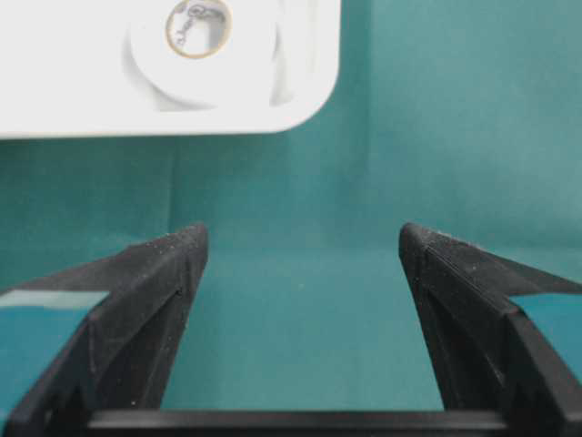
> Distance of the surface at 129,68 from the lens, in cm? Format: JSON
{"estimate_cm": 32.8}
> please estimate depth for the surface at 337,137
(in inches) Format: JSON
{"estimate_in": 11.8}
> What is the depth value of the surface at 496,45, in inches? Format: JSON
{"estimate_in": 11.6}
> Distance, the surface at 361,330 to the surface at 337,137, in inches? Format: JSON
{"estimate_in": 3.9}
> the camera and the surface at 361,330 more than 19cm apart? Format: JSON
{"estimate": true}
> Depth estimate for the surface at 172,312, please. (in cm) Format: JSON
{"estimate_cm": 14.2}
